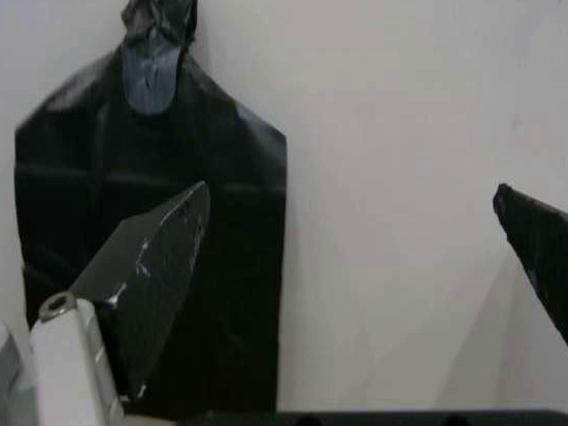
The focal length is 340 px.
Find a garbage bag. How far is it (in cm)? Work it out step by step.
Position in the image: (139, 127)
Endpoints: (15, 190), (285, 197)
Size in the image = √((285 - 15)² + (197 - 190)²) = 270 px
True size ≈ 30.4 cm
Depth = focal length × true size / size in the image = 340 × 30.4 / 270 = 38.3 cm
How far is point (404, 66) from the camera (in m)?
0.42
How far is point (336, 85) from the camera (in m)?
0.42
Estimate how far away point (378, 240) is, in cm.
46.2
